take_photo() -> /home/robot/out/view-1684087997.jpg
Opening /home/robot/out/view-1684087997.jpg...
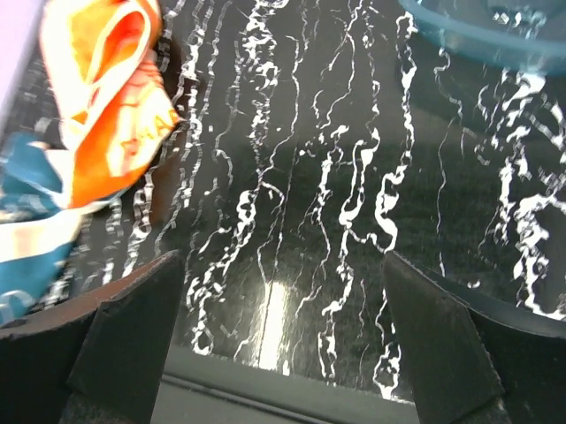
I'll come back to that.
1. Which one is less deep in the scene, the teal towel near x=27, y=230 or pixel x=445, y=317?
pixel x=445, y=317
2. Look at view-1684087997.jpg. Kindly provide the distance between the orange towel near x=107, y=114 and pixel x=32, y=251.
22.4 cm
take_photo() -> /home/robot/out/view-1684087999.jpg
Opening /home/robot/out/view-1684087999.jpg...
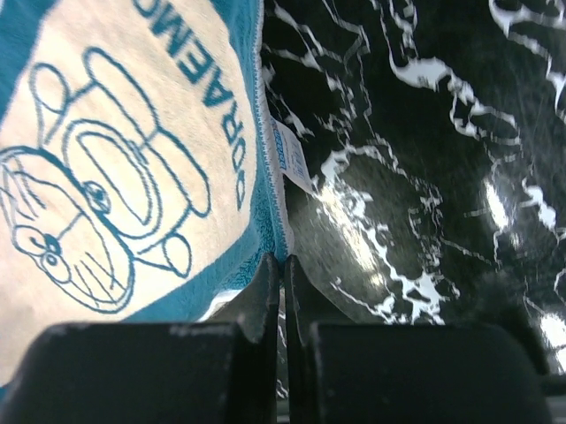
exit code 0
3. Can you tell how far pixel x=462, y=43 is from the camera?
18.9 cm
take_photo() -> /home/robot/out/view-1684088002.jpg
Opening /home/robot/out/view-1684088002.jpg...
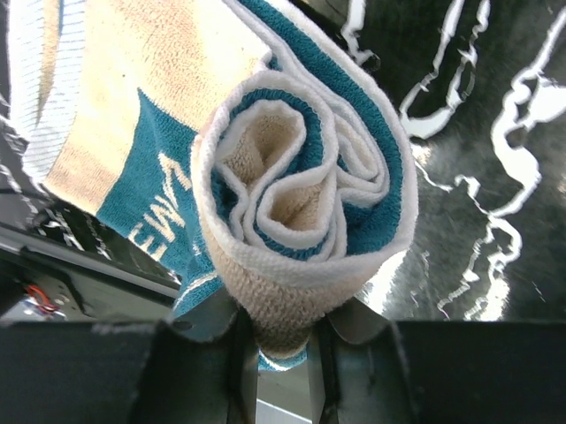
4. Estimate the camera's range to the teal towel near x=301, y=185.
8.7 cm
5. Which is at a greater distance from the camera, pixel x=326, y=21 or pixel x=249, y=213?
pixel x=326, y=21
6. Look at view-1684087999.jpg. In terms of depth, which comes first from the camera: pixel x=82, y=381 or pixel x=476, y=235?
pixel x=82, y=381
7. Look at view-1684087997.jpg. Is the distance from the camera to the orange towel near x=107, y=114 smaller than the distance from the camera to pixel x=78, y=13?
yep
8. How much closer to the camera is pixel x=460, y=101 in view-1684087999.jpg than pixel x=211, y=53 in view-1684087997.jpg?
31.9 cm
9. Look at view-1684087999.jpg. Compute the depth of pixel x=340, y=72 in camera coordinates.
22.1 cm
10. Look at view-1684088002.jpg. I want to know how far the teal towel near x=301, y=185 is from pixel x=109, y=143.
15.2 cm
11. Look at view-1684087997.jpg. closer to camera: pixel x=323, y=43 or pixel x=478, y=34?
pixel x=478, y=34
